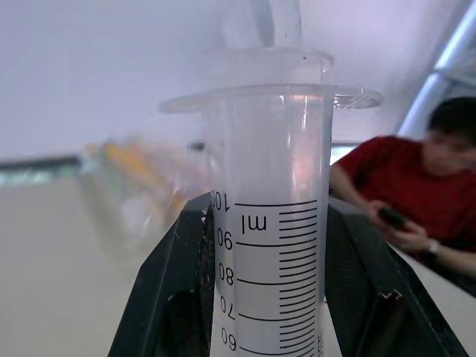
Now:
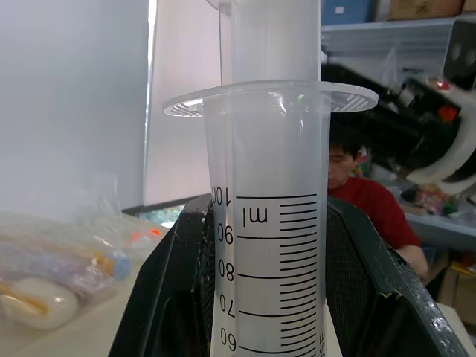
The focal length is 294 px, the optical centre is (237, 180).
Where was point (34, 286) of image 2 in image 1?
hidden
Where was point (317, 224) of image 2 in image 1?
on the gripper
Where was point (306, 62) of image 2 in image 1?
moved
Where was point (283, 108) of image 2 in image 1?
moved
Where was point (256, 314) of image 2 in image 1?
moved
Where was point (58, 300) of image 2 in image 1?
hidden
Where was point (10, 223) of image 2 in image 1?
[178, 155]
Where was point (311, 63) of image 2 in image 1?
moved
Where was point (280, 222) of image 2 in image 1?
moved
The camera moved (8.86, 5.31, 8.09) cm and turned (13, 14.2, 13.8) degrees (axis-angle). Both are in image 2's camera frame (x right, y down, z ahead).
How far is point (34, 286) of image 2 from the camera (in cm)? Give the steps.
Same point in image 1: hidden, so can't triangulate
Depth ≈ 32.7 cm
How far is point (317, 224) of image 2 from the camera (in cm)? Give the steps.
Same point in image 1: it moves with the camera, so can't triangulate
Depth ≈ 8.2 cm
